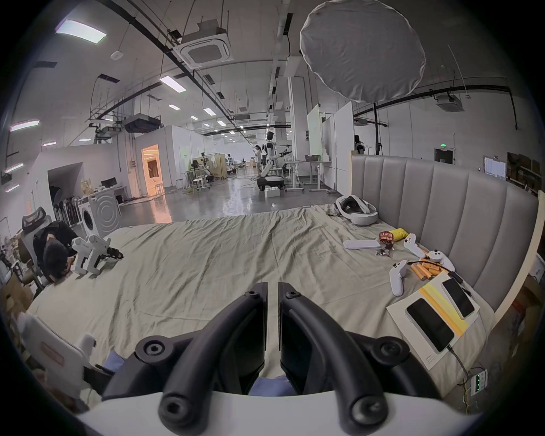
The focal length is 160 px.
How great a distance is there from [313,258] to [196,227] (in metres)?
0.687

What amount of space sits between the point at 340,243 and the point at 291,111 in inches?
238.11

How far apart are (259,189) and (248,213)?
184.7 cm

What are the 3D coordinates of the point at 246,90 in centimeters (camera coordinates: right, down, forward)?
(-115.7, -566.1, 561.0)

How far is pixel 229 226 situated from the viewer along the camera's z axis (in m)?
0.871

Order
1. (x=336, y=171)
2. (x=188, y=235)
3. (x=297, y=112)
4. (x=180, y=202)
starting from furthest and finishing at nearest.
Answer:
1. (x=297, y=112)
2. (x=180, y=202)
3. (x=336, y=171)
4. (x=188, y=235)

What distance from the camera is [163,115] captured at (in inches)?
203.44

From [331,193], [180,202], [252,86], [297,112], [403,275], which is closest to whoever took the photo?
[403,275]

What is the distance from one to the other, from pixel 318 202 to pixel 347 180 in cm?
68.8

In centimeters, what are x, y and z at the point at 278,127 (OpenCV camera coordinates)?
(23.9, -391.1, 623.7)

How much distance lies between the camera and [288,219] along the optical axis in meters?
0.897

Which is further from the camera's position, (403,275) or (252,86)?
(252,86)

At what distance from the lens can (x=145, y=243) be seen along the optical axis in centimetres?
70.3

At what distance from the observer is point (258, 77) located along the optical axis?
16.184 ft

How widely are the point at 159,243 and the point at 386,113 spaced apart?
30.457ft

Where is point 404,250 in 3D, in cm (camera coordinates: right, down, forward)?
(52.2, 12.8, 48.8)

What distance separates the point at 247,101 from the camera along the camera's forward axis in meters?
6.129

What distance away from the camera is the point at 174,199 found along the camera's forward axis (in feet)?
14.711

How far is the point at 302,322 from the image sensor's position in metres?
0.065

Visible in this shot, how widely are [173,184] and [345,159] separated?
654.0 centimetres

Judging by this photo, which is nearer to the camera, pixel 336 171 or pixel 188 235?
pixel 188 235

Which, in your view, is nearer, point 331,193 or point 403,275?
point 403,275

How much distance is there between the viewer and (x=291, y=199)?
3.271 metres
